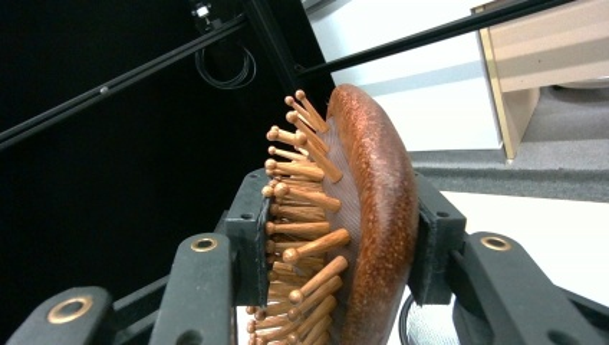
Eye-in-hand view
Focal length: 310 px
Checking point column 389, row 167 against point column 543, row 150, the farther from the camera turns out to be point column 543, row 150.
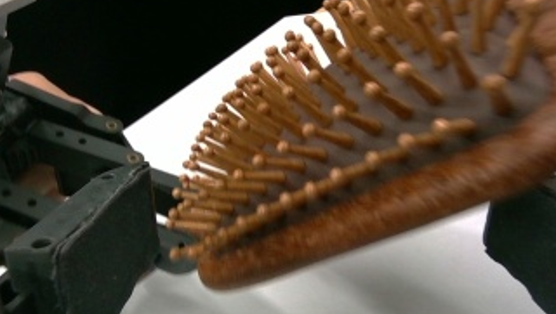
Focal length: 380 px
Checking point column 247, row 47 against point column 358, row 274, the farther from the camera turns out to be point column 247, row 47.
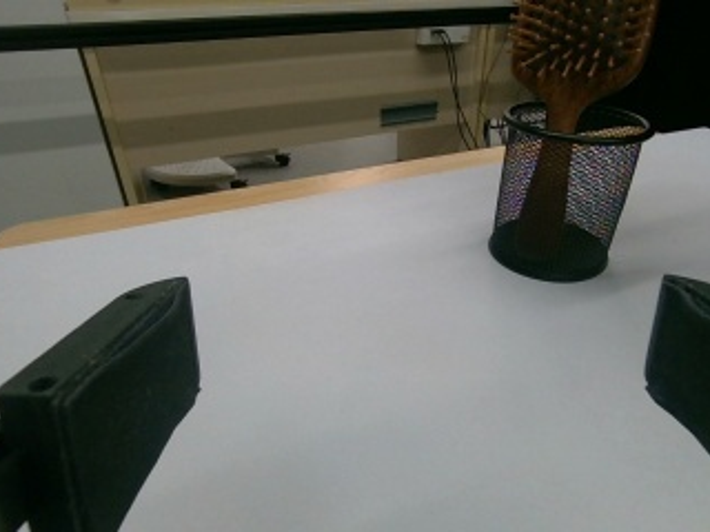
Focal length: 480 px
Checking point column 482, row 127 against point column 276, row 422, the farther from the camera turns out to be point column 482, row 127.
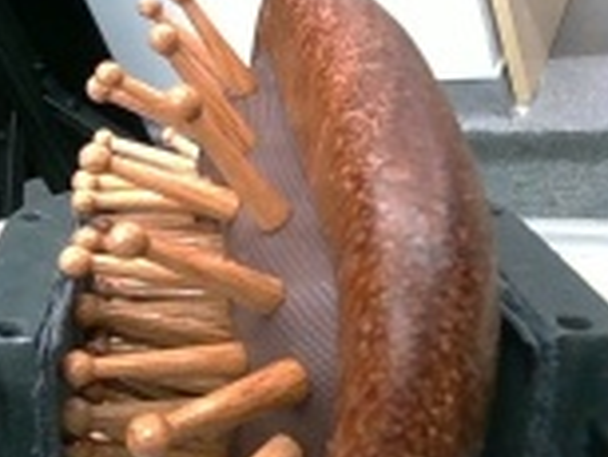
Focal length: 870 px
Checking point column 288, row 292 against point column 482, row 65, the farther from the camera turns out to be point column 482, row 65.
